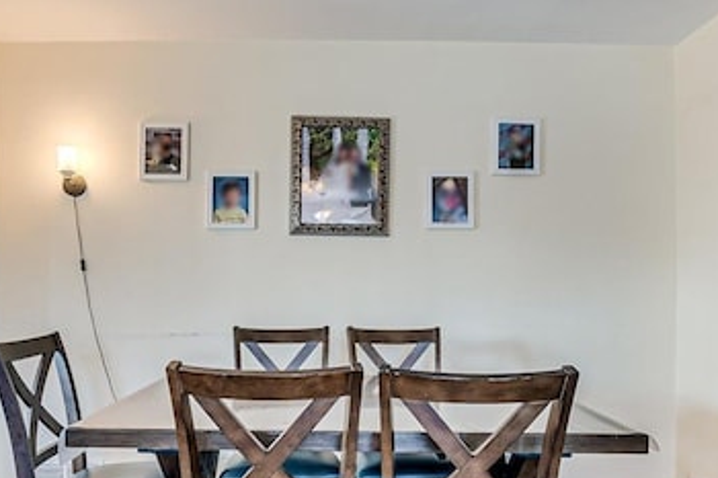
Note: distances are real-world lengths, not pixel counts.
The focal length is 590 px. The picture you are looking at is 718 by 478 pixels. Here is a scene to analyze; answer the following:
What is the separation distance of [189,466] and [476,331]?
2.07 m

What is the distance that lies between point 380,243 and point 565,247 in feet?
3.30

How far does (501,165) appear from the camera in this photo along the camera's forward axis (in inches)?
128

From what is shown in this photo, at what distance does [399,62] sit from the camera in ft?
10.7

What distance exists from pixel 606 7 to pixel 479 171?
95cm

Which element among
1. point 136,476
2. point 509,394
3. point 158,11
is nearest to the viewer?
point 509,394

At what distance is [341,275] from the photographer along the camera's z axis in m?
3.16

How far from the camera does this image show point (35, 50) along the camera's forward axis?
10.4 ft

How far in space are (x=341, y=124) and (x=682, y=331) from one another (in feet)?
7.02

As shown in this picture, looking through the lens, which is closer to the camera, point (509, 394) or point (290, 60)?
point (509, 394)

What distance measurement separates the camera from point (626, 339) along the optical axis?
3226mm

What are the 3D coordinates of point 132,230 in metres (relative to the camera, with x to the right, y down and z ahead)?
(-1.22, -0.04, 3.11)

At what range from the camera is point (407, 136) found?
3240 millimetres

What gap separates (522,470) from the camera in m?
1.73

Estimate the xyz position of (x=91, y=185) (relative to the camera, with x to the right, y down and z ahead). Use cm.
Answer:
(-144, -28, 312)

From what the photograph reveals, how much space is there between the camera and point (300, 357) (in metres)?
2.72

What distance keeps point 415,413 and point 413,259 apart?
183 cm

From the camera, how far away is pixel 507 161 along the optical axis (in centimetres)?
326

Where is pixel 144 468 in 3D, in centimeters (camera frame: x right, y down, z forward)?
(-80, 86, 208)

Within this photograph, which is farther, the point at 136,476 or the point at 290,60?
the point at 290,60

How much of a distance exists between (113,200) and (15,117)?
686 mm

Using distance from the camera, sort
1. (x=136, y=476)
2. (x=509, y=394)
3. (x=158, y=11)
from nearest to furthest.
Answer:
(x=509, y=394), (x=136, y=476), (x=158, y=11)
